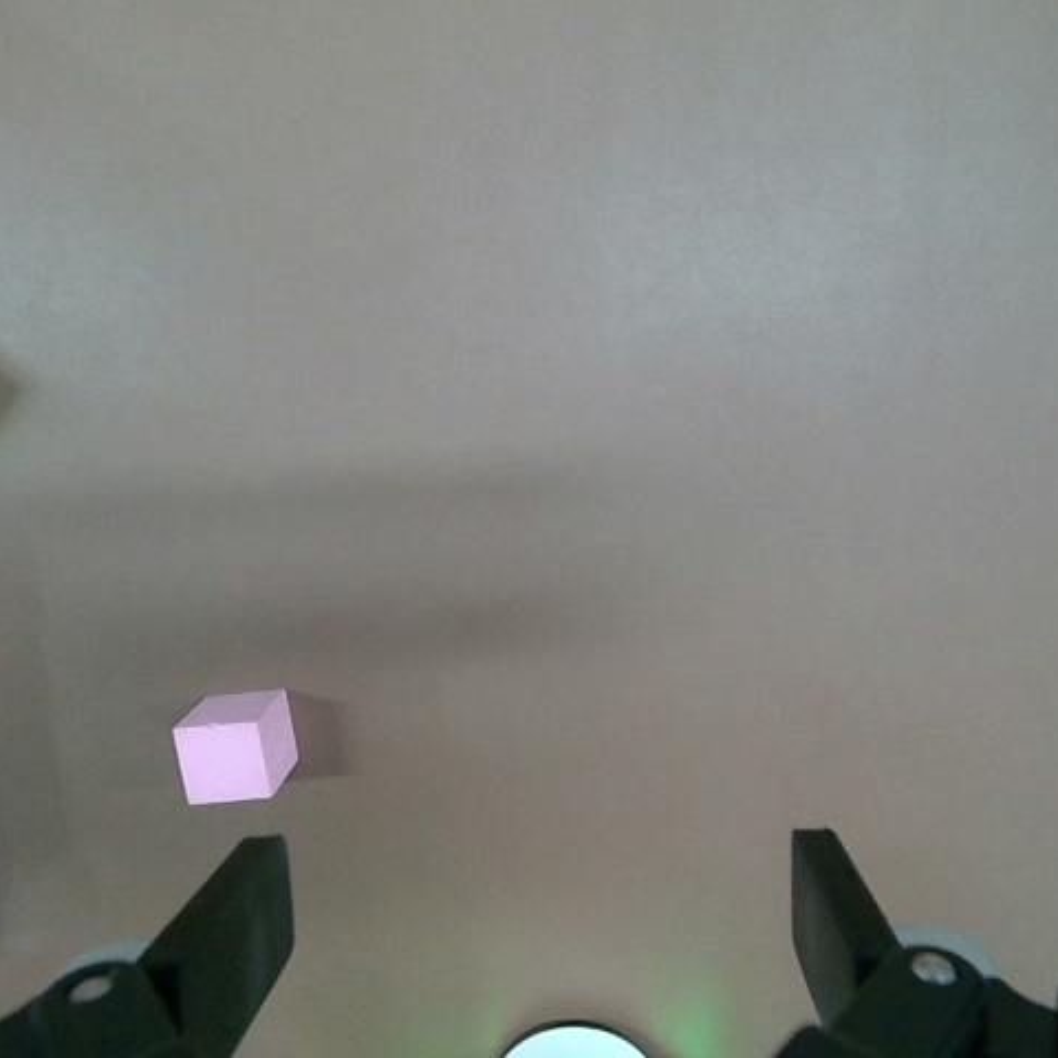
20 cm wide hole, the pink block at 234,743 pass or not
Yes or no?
Yes

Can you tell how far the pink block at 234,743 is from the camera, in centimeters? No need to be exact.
Somewhere near 59 cm.

